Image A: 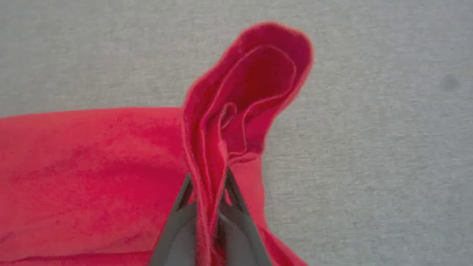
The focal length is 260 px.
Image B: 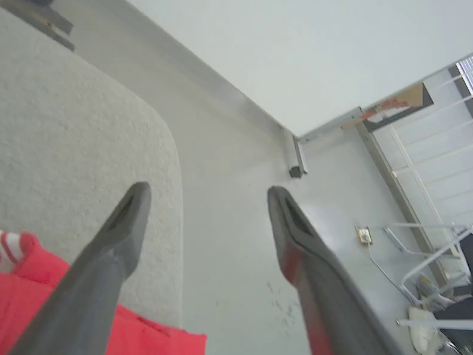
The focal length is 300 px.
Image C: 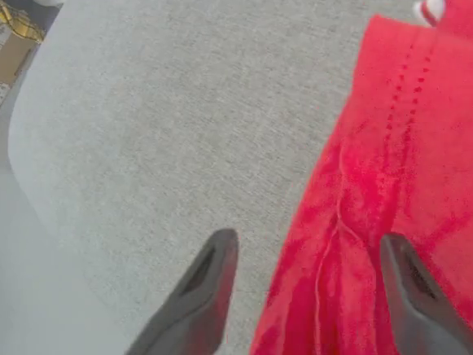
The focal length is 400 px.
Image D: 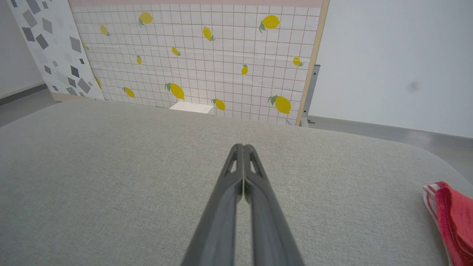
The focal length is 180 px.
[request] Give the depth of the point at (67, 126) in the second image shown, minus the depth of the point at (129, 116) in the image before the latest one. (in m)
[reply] -0.044 m
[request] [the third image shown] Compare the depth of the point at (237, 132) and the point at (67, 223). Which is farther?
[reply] the point at (67, 223)
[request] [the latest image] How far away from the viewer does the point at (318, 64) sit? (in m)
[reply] 0.936 m
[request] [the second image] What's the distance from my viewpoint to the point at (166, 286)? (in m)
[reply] 0.276 m
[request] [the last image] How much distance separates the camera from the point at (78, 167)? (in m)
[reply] 0.299 m
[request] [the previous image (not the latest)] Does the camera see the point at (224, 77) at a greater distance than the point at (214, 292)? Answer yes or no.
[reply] yes
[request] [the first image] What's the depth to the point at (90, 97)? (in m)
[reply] 0.177 m
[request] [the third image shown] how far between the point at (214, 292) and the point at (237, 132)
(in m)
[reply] 0.134 m
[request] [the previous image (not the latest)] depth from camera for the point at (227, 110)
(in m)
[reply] 0.223 m
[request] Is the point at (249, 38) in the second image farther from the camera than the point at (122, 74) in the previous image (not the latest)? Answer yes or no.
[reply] yes
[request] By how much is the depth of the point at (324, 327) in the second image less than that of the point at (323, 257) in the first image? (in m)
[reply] 0.085 m
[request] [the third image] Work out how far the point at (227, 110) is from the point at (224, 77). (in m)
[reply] 0.022 m
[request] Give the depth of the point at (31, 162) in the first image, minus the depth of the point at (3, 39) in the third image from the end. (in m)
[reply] -0.081 m
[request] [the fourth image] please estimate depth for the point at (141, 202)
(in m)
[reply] 0.249 m
